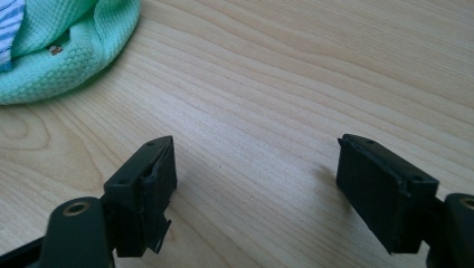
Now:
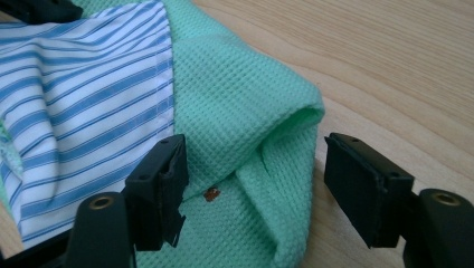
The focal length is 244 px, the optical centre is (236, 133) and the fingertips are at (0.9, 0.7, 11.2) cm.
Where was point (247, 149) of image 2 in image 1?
[78, 7]
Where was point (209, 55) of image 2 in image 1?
out of view
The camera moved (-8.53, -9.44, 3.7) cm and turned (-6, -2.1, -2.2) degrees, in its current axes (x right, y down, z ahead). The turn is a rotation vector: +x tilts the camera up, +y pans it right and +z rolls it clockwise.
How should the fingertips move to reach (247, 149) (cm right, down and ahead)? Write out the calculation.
Same point in image 1: (78, 7)
Lens distortion: small
With the camera's turn undone = (78, 7) rotated by (6, 2.1, 2.2) degrees = (87, -30)
Disparity in y = -30 - 149 = -179 px
Pixels from centre = -30 - 133 = -163 px
Depth = (focal length * move down - pixels from centre * move ahead) / disparity = (244 * (-9.44) - (-163) * 3.7) / (-179) = (-2303.36 - (-603.1)) / (-179) = -1700.26 / (-179) = 9.5 cm
Right of the camera = (x - centre x) * depth / focal length = (247 - 236) * 9.5 / 244 = 0.4 cm
Down from the camera = (y - centre y) * depth / focal length = (149 - 133) * 9.5 / 244 = 0.6 cm
From the fingertips = (right, down, depth) - fingertips = (0.4, 0.6, 9.5) - (0.9, 0.7, 11.2) = (-0.5, -0.1, -1.7) cm
Between the fingers? yes
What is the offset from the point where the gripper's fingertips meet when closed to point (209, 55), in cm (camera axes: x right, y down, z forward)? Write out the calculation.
Same point in image 1: out of view, so can't triangulate
Depth ~ 10.2 cm
Right of the camera = (x - centre x) * depth / focal length = (209 - 236) * 10.2 / 244 = -1.1 cm
Down from the camera = (y - centre y) * depth / focal length = (55 - 133) * 10.2 / 244 = -3.3 cm
From the fingertips = (right, down, depth) - fingertips = (-1.1, -3.3, 10.2) - (0.9, 0.7, 11.2) = (-2.0, -4.0, -1.0) cm
Between the fingers? no
